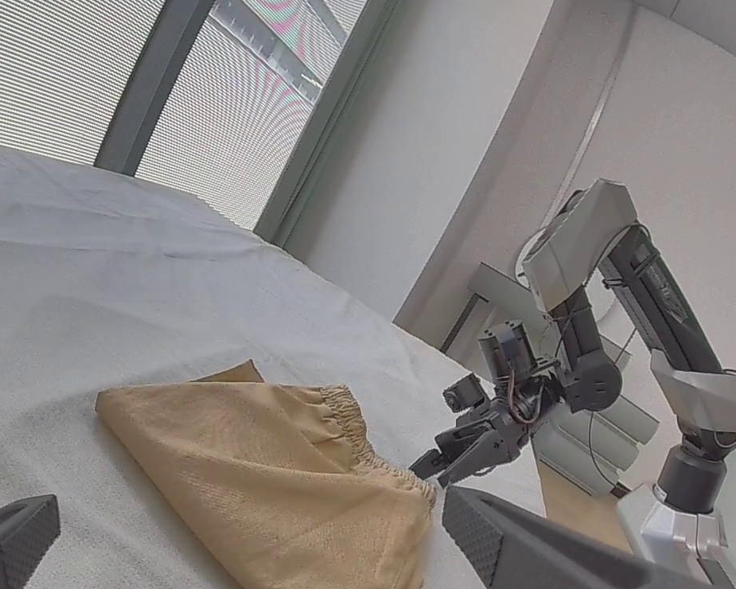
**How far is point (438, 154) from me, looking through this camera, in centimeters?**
211.0 cm.

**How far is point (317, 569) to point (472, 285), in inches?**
96.9 in.

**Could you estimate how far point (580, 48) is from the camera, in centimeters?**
255.5 cm.

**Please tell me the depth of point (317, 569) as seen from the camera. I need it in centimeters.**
22.7 cm.

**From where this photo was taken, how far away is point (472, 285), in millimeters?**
2587 mm.

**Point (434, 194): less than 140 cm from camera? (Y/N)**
N.

